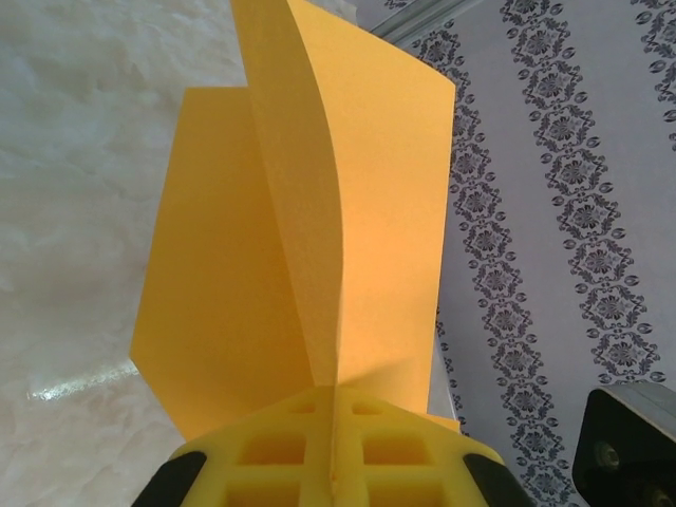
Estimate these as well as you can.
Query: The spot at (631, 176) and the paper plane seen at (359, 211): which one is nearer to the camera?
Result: the paper plane seen at (359, 211)
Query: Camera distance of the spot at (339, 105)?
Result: About 9.3 centimetres from the camera.
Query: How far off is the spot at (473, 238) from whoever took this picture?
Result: About 62.2 centimetres.
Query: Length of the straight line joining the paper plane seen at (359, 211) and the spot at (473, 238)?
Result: Just about 56.3 centimetres.
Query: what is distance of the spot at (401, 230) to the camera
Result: That's 10.8 centimetres.
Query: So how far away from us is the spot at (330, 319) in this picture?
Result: Around 10.0 centimetres.
